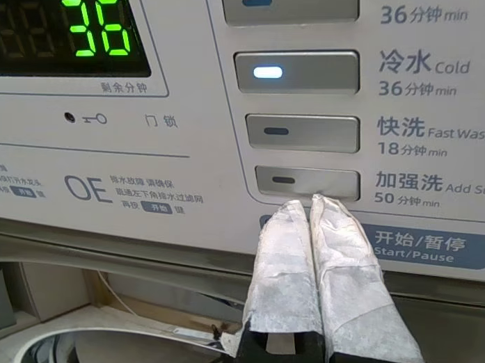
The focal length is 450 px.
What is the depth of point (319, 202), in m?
0.128
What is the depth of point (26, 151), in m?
0.154
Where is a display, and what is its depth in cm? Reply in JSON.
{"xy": [23, 26], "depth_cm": 12.2}
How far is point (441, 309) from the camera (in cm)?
15.0
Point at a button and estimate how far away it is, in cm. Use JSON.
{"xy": [261, 1], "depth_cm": 9.7}
